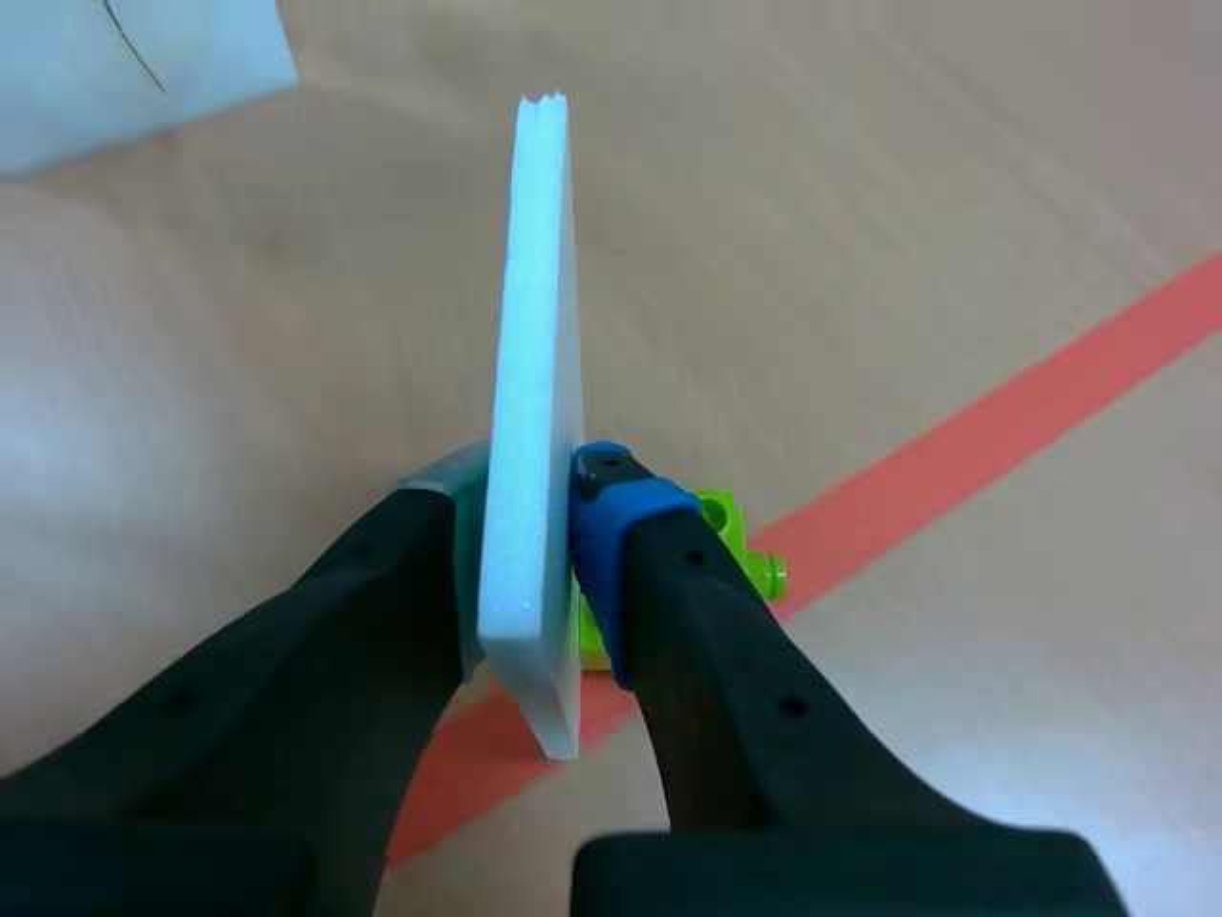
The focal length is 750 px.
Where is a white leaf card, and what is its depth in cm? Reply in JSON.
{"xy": [531, 402], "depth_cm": 9.2}
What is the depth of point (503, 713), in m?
0.163
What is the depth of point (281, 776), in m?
0.067
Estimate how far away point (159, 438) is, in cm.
19.1
